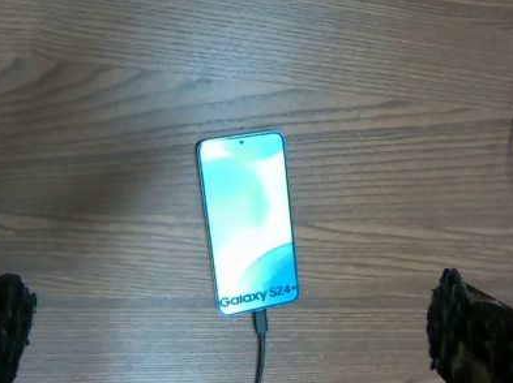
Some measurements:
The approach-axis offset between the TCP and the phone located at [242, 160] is 0.249 metres.
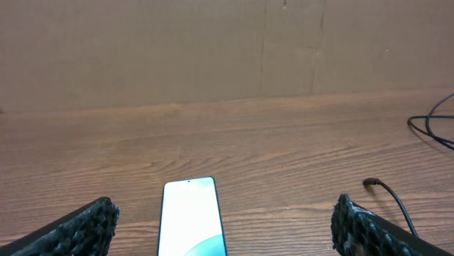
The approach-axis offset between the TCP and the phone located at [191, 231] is 0.121 metres.
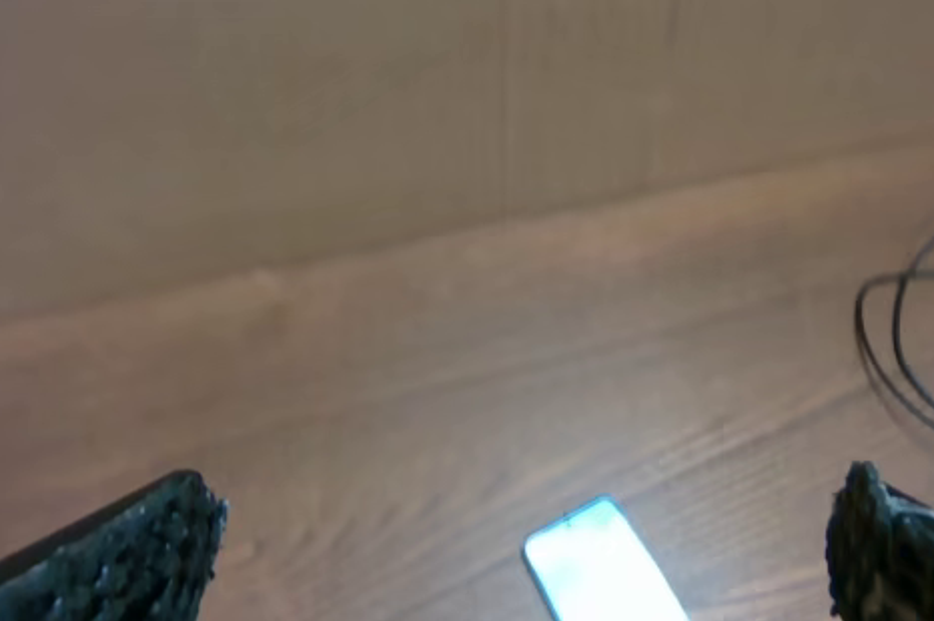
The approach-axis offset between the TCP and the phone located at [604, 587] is 0.233 metres.
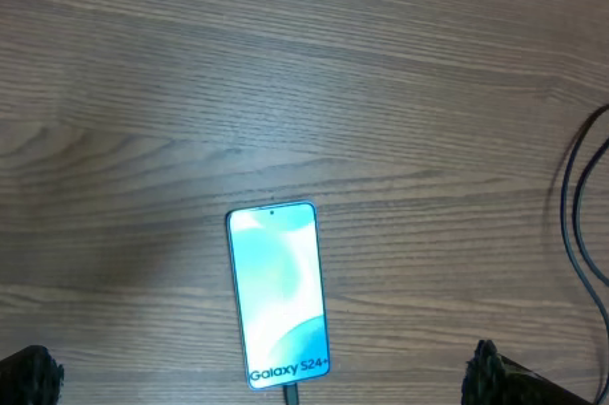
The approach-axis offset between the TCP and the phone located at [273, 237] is 0.247 metres.
